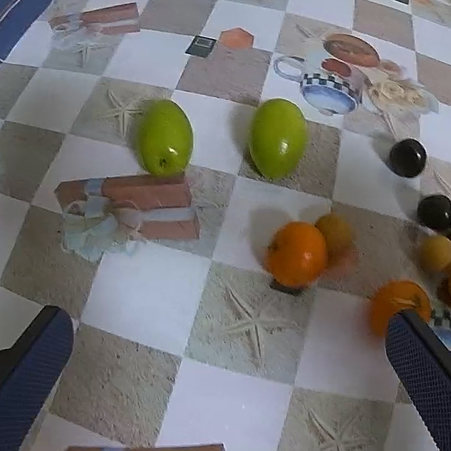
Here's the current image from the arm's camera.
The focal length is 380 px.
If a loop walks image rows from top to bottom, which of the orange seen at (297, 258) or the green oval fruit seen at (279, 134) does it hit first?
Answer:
the green oval fruit
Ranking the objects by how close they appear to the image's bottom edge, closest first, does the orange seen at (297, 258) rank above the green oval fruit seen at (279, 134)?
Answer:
yes
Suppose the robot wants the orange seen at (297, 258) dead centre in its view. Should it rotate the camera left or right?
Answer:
right
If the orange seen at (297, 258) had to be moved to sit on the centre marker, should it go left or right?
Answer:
left
